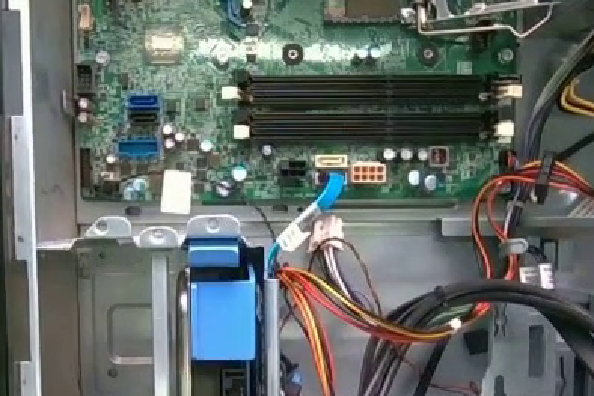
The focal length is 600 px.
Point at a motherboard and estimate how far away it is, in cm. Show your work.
Pixel: (255, 59)
Endpoints: (77, 51), (516, 51)
Size in the image = 516 - 77 = 439 px
Physical size: about 25.0 cm
Depth = focal length * physical size / size in the image = 600 * 25.0 / 439 = 34.2 cm
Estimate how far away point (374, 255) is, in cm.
35.8
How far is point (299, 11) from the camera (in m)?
0.337
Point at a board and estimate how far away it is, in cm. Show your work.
Pixel: (153, 42)
Endpoints: (77, 48), (514, 48)
Size in the image = 514 - 77 = 437 px
Physical size: about 24.9 cm
Depth = focal length * physical size / size in the image = 600 * 24.9 / 437 = 34.2 cm
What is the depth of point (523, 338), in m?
0.305
